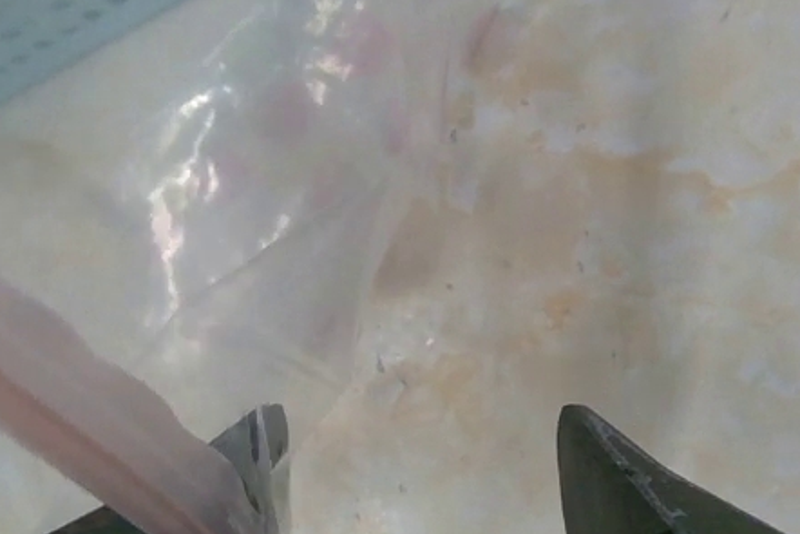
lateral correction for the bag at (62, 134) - Left.
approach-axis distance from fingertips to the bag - 221 mm.
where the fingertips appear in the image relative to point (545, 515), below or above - Above.
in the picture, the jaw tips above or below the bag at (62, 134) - Below.
